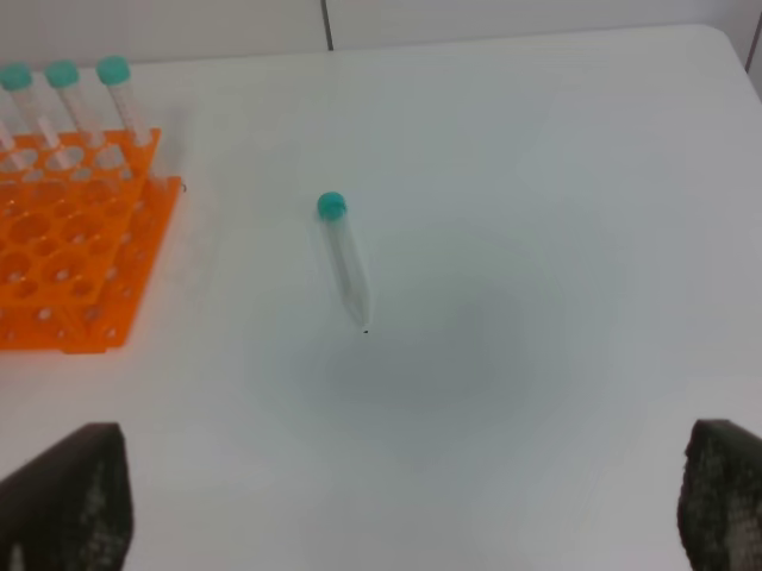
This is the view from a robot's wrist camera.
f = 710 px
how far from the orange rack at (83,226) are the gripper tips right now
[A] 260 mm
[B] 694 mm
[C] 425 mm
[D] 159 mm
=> [C]
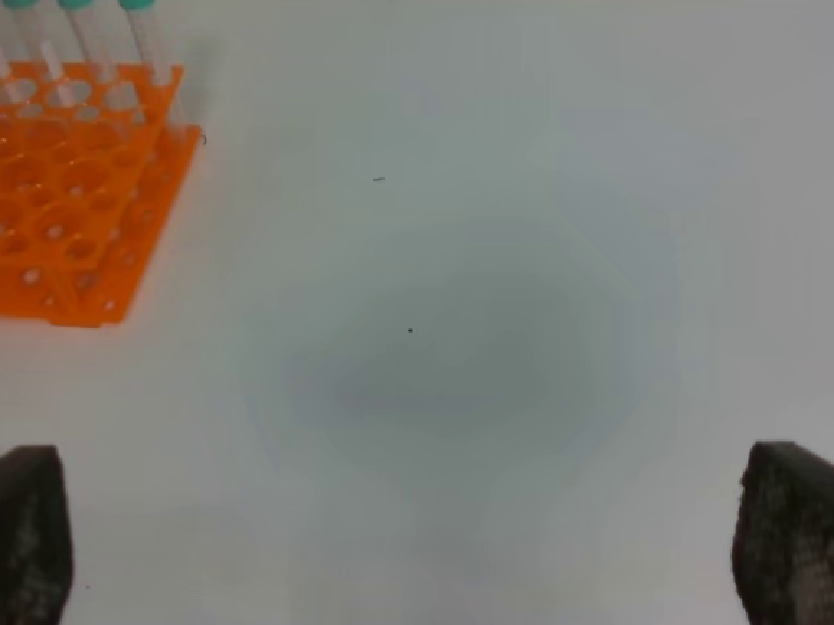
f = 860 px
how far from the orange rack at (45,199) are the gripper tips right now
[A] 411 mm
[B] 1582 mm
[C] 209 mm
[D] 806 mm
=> [A]
